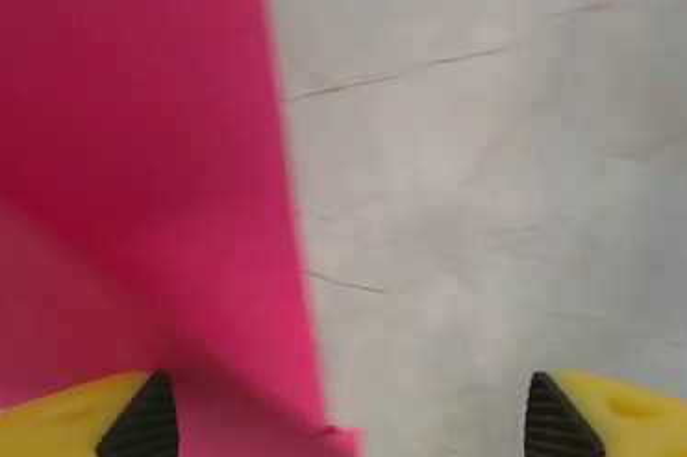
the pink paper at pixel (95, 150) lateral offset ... Left by 4 cm.
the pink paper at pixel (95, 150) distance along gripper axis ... 4 cm.
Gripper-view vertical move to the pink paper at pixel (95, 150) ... Up.
